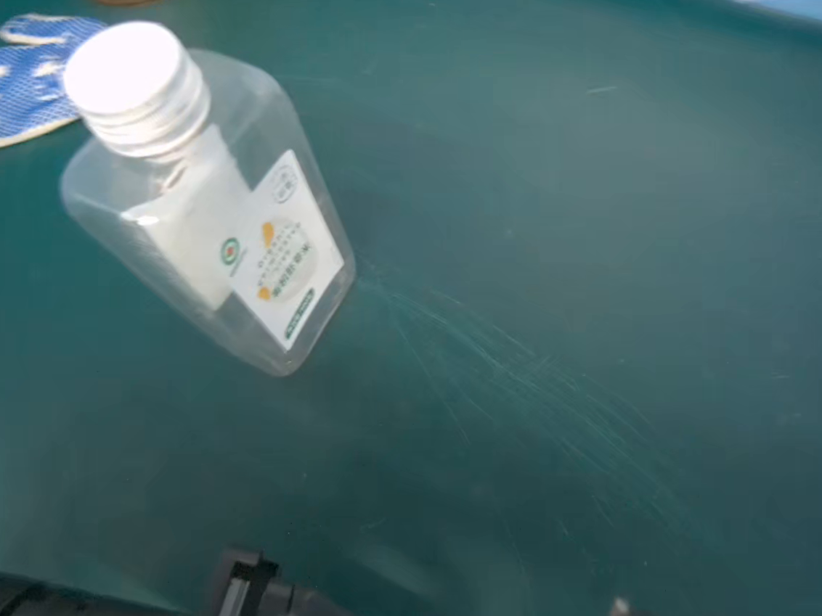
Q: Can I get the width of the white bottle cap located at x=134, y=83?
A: 1.7 inches
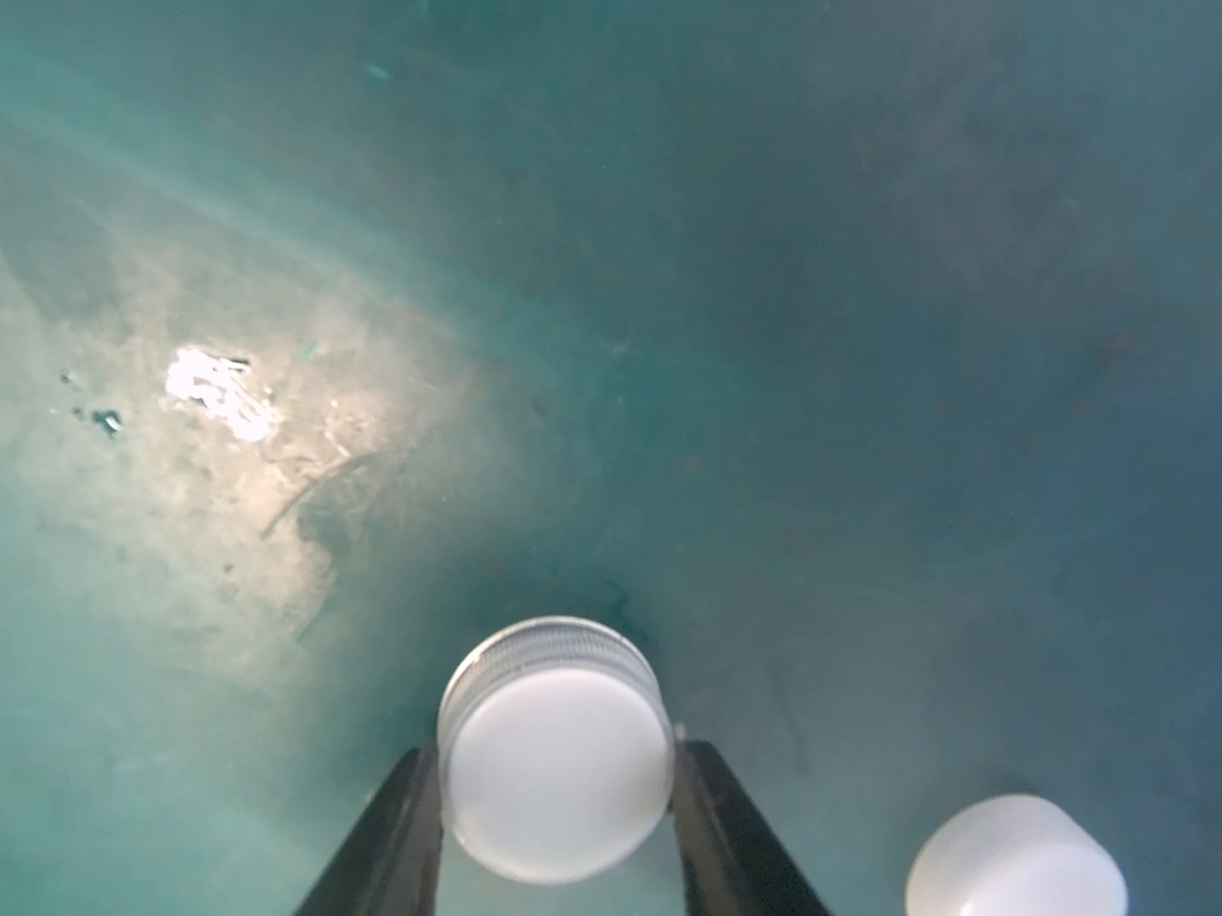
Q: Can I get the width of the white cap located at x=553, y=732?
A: 1.4 inches
